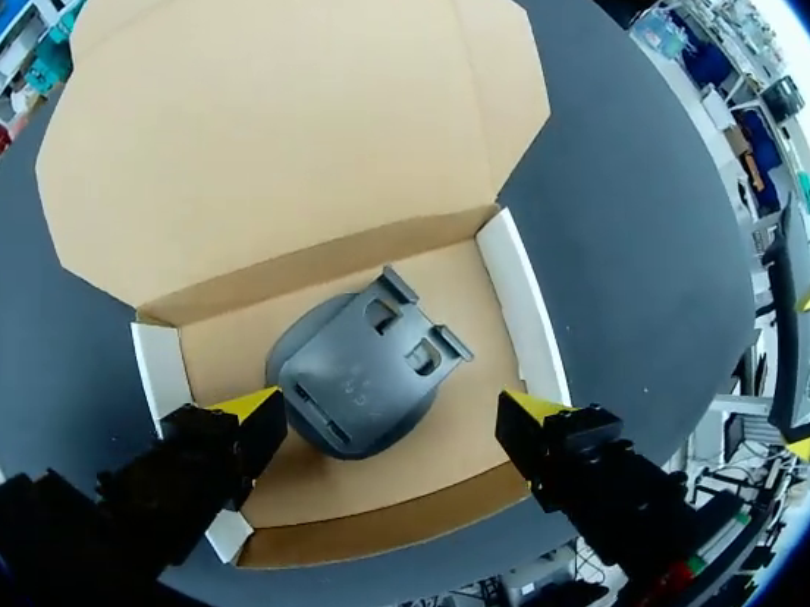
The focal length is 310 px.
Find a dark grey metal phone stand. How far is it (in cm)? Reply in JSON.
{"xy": [358, 367], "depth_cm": 13.5}
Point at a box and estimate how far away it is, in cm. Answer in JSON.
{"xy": [329, 137], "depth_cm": 10.8}
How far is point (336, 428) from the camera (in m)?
0.131
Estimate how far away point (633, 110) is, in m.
0.219
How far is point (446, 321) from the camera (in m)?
0.163
